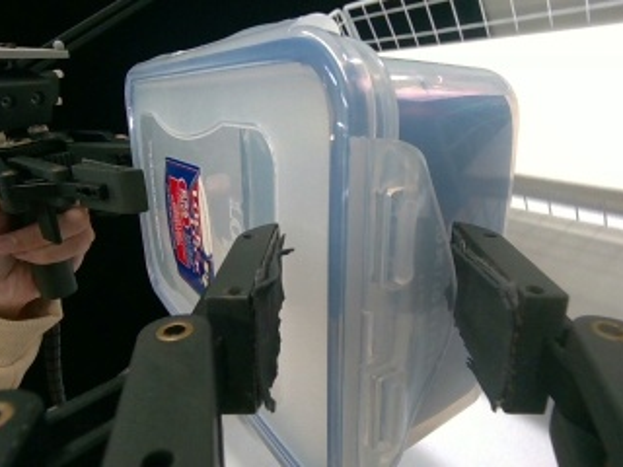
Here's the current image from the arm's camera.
What's the range from the camera to the container located at [306, 146]? Reply in plain English. (Use "null" if it's out of view.)
It's about 94 mm away.
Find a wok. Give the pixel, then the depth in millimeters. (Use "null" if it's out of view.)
null
Calculate the distance from the surface at [501, 150] to the surface at [22, 59]. Reply in plain English.
284 mm or so.
